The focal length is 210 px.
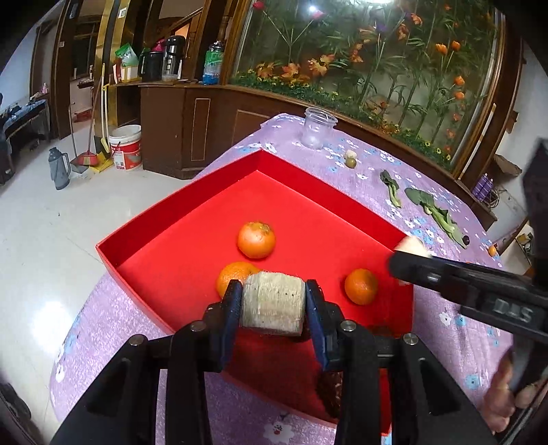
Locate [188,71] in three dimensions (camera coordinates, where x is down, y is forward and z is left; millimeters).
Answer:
(-1129, 1085, 599)

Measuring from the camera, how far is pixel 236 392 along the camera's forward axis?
108 millimetres

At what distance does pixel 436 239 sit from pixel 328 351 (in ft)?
1.284

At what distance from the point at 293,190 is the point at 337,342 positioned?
0.232m

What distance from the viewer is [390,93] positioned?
1004 millimetres

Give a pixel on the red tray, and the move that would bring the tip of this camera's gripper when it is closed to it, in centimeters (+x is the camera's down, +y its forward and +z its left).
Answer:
[192,219], offset (-4.6, 6.4, 7.9)

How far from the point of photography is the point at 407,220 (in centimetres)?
33.7

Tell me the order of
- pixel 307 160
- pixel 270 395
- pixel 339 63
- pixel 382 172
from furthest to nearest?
1. pixel 339 63
2. pixel 382 172
3. pixel 307 160
4. pixel 270 395

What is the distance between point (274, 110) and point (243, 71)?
1.229ft

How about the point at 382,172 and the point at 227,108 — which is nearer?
the point at 382,172

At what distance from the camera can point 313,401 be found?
0.361 ft

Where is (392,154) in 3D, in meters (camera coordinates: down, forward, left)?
(-0.509, 1.182, -0.794)

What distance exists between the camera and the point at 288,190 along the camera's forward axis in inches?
10.99

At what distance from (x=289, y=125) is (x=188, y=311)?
1.735 ft

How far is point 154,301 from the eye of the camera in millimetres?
130

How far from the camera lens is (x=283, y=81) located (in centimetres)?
109.1

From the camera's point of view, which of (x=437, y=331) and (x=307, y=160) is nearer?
(x=437, y=331)

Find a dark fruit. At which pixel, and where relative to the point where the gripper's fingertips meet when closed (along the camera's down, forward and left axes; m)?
(330, 393), offset (0.071, -0.028, -0.037)

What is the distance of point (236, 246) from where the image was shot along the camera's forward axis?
0.190 m
